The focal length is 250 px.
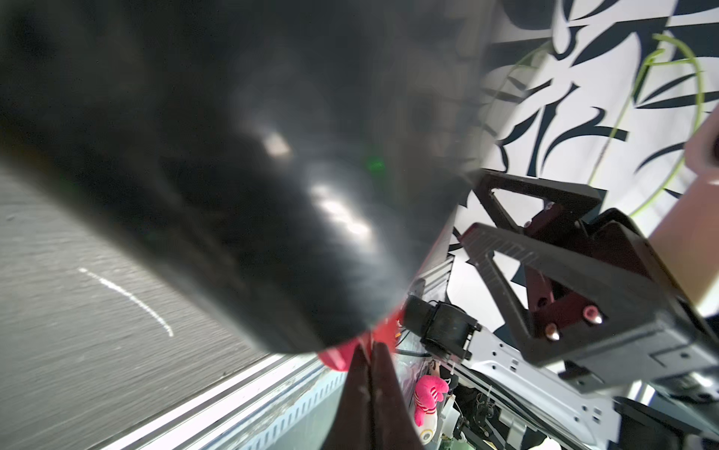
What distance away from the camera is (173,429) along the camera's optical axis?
0.212 metres

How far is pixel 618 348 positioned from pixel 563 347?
0.067 feet

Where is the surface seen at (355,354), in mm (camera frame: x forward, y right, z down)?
(88, -4, 45)

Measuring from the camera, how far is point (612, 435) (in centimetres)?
31.8

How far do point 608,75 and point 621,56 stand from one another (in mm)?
39

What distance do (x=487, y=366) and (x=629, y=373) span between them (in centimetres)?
33.6

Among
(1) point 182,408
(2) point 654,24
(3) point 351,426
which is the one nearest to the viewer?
(3) point 351,426

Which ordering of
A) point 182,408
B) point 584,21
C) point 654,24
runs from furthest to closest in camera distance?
point 584,21 → point 654,24 → point 182,408

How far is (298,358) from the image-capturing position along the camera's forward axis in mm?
319

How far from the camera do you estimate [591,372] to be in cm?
12.6

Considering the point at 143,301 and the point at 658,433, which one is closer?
the point at 143,301

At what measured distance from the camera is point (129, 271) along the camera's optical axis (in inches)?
6.38

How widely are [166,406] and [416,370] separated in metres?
0.709

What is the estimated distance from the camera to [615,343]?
112 millimetres

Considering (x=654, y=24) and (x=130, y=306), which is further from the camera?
(x=654, y=24)

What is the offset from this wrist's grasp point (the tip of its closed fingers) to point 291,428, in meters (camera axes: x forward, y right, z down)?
(0.244, -0.102, 0.218)

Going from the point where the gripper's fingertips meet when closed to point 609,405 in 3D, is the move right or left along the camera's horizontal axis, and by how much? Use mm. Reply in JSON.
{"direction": "right", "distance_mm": 320}

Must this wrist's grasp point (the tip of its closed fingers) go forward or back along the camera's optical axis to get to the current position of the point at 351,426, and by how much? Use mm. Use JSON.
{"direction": "back", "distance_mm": 34}

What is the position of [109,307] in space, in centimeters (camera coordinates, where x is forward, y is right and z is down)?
(15.9, -16.2, 5.4)

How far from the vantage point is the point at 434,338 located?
449 millimetres

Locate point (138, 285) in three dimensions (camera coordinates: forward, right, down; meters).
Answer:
(0.167, -0.152, 0.043)

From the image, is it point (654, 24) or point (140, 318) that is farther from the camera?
point (654, 24)

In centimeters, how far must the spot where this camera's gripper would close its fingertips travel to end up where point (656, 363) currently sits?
13.0

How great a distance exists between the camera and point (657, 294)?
0.102 metres

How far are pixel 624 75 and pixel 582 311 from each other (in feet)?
2.281

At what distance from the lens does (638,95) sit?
52.5cm
